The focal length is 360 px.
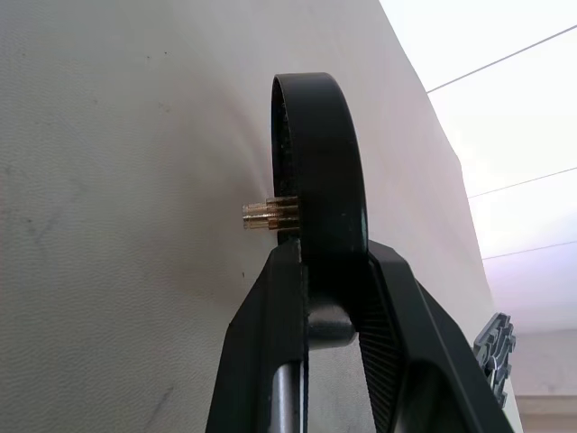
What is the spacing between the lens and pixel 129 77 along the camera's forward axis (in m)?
0.120

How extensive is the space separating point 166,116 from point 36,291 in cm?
7.2

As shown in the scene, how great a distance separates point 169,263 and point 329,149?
63mm

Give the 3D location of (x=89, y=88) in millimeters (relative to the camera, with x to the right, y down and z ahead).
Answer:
(-62, -40, 107)

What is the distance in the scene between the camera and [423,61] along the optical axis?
2.036 ft

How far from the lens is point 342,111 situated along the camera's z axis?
8.5 cm

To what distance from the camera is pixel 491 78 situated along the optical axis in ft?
2.220

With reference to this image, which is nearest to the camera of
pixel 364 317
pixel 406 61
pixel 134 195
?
pixel 364 317

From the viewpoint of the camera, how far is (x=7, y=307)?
0.076m

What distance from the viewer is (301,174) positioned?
0.248 feet

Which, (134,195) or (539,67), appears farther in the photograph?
(539,67)

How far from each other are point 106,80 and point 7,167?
0.145ft

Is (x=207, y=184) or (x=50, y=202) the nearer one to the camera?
(x=50, y=202)

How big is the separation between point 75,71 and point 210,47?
0.070 m

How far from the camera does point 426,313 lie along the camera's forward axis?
0.205ft

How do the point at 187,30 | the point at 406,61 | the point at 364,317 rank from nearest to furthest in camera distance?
the point at 364,317, the point at 187,30, the point at 406,61

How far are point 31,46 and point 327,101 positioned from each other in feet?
0.277

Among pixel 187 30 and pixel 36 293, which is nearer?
pixel 36 293

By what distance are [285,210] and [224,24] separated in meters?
0.123

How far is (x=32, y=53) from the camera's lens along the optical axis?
9.6cm

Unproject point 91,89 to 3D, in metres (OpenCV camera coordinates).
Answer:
(-0.062, -0.040, 0.107)

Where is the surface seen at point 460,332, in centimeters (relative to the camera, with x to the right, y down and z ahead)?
(3.1, 2.1, 6.4)

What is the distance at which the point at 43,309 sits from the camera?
8.1cm
